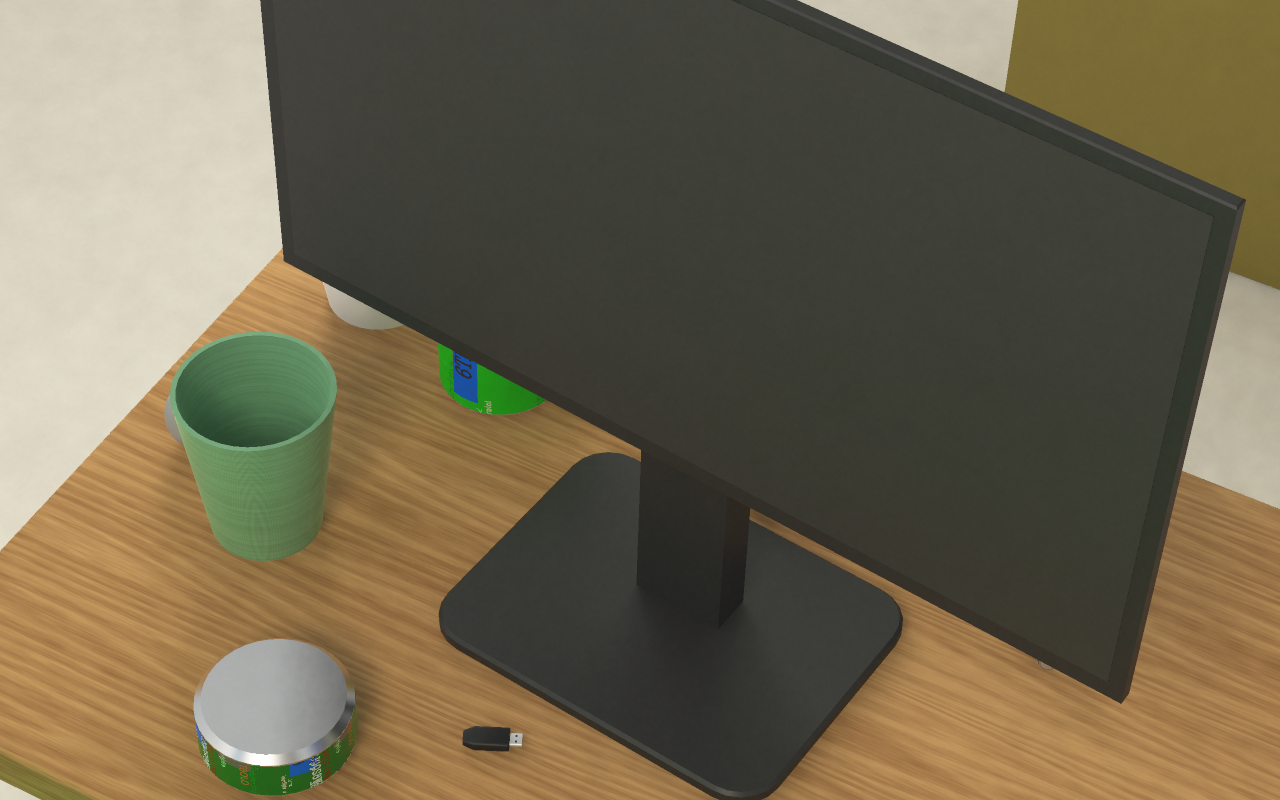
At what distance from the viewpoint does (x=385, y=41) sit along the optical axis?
56.30 inches

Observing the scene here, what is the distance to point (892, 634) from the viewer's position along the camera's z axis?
62.52 inches

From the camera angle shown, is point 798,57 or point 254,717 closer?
point 798,57

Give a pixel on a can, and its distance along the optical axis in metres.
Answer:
(275,717), 1.507 metres

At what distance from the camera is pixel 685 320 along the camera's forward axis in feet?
4.67

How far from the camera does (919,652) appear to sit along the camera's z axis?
1.59 m

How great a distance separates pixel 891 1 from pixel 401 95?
2.01m

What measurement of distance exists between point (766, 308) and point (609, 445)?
0.33 metres

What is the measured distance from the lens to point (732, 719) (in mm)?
1545

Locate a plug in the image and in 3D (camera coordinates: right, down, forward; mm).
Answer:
(491, 738), at (-79, 181, 1536)

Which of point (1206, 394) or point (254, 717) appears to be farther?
point (1206, 394)

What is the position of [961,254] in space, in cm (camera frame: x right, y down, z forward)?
(14.3, -6.5, 127.8)

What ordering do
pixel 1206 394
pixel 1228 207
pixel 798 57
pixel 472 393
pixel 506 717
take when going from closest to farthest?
pixel 1228 207 < pixel 798 57 < pixel 506 717 < pixel 472 393 < pixel 1206 394

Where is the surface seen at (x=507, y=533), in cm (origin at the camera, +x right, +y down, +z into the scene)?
(-7.5, 7.6, 163.3)

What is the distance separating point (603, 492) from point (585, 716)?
0.526 feet

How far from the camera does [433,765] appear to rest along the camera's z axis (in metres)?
1.53

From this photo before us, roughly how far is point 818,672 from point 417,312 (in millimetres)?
293

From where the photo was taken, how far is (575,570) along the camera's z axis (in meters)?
1.61

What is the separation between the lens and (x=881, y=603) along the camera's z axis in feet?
5.26
